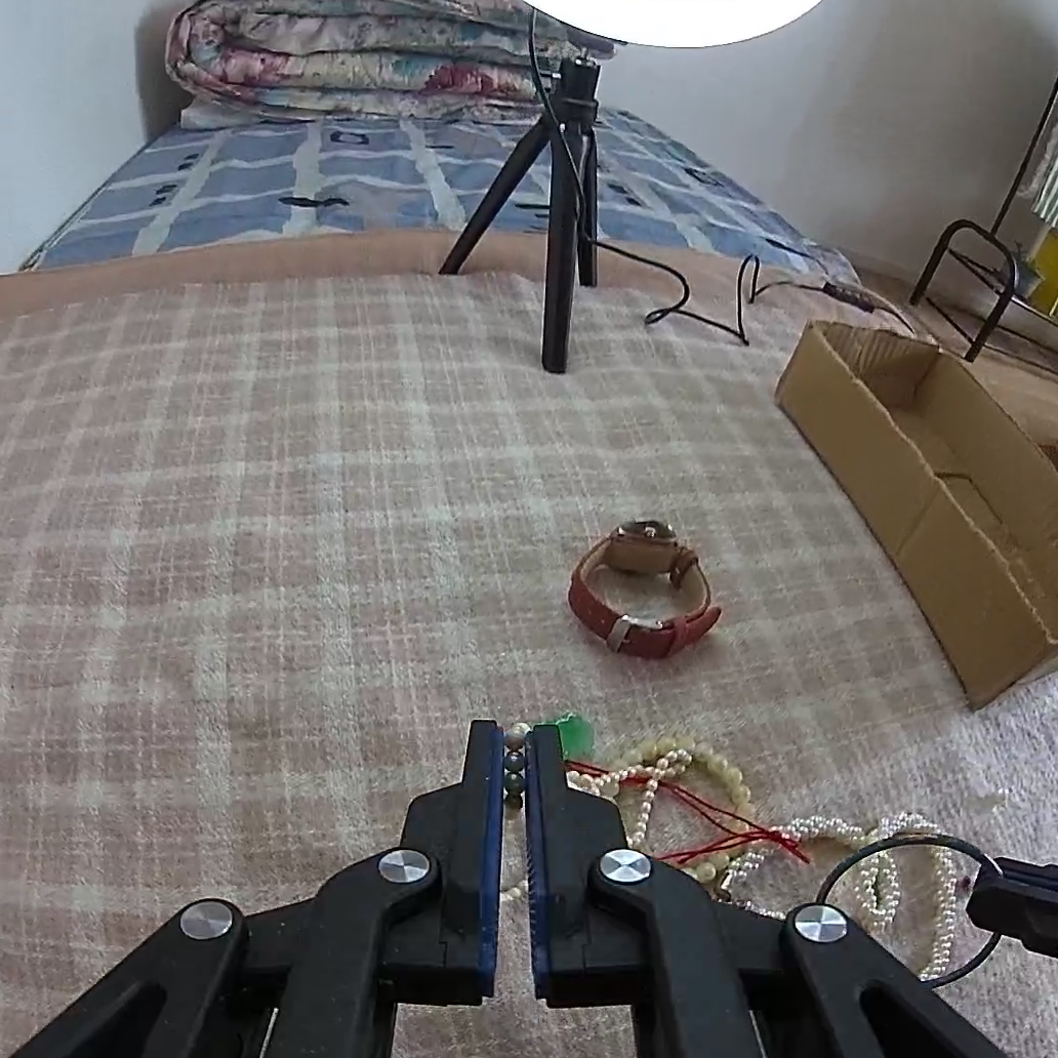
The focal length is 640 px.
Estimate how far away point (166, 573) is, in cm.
24.1
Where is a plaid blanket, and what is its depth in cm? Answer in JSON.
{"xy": [167, 584], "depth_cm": 23.8}
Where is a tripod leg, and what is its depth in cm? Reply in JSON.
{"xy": [515, 167], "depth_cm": 35.5}
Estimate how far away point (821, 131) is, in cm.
133.9
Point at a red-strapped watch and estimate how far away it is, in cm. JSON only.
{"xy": [640, 547], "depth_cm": 27.3}
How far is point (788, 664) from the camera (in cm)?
26.5
